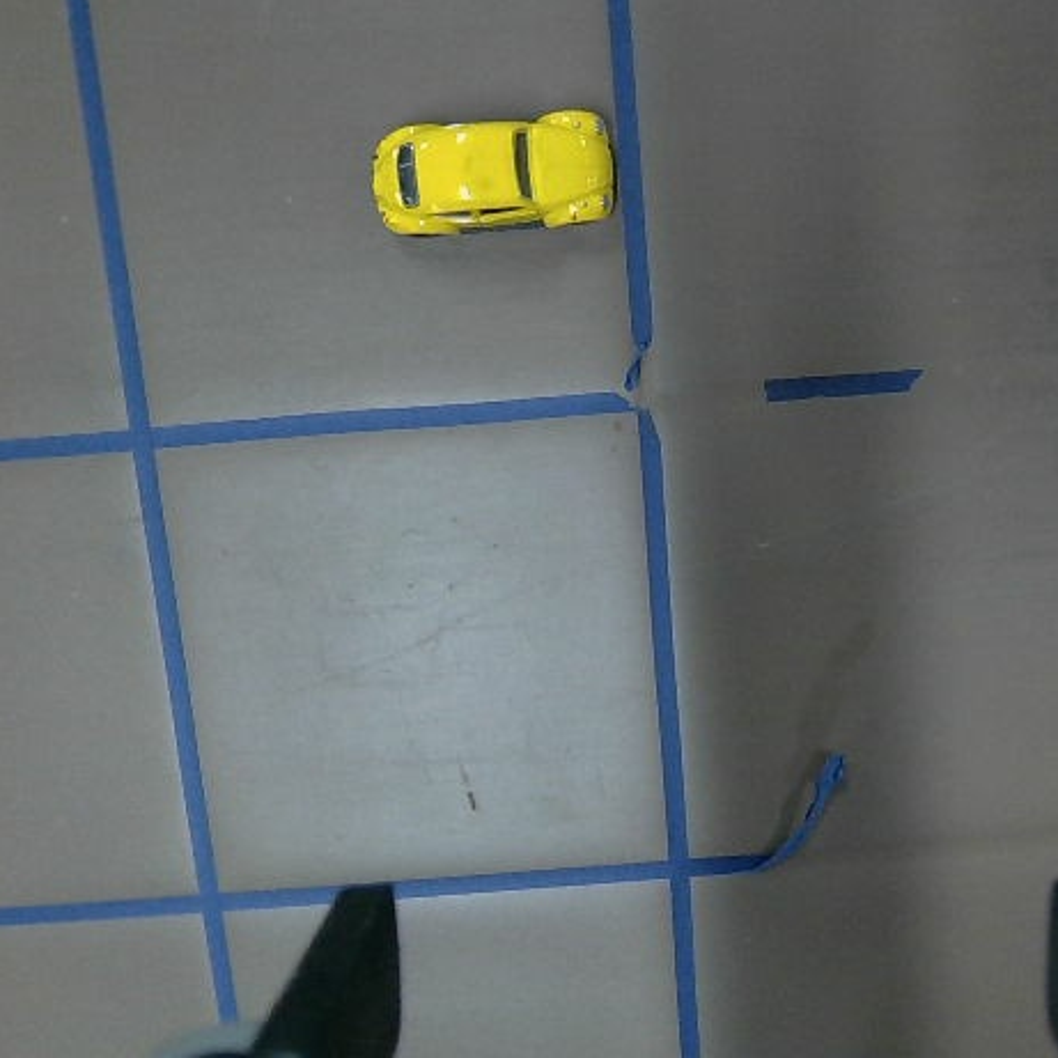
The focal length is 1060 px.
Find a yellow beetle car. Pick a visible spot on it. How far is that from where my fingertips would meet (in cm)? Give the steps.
Where the fingertips would meet: at (728, 893), depth ~ 16.0 cm
Yellow beetle car: at (448, 180), depth ~ 45.3 cm
Ahead = object depth - fingertip depth = 45.3 - 16.0 = 29.3 cm
Right of the fingertips ~ -9.8 cm
Down from the fingertips ~ -19.8 cm
Total distance = sqrt(ahead**2 + right**2 + down**2) = sqrt(29.3**2 + (-9.8)**2 + (-19.8)**2) = 36.7 cm
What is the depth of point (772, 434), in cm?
51.2
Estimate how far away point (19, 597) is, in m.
0.520
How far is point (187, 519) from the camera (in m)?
0.515
